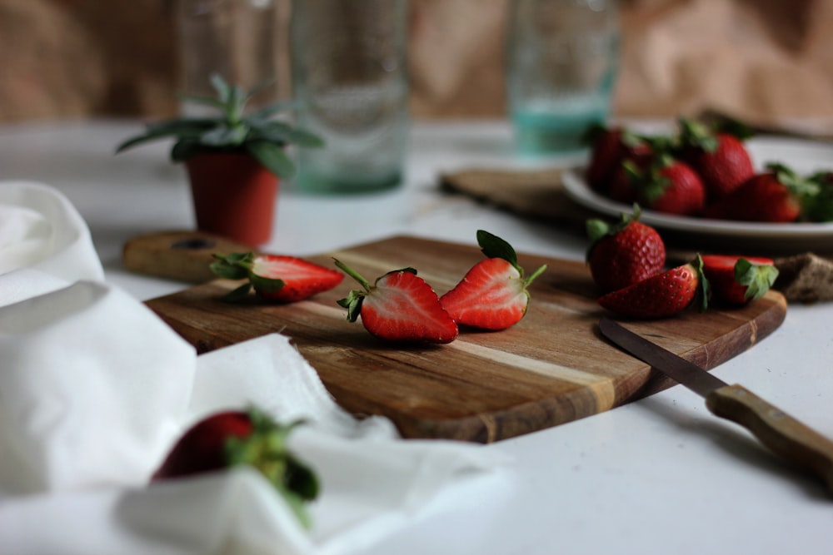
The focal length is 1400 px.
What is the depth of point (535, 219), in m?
0.805
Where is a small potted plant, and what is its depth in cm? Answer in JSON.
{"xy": [232, 161], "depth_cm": 70.1}
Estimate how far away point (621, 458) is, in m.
0.483
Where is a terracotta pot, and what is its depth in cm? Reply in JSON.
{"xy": [233, 196], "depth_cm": 71.4}
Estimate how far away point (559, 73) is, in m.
0.965
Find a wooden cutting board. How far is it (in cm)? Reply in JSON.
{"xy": [476, 361], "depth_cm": 52.8}
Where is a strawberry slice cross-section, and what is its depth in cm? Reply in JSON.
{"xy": [274, 277], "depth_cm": 58.5}
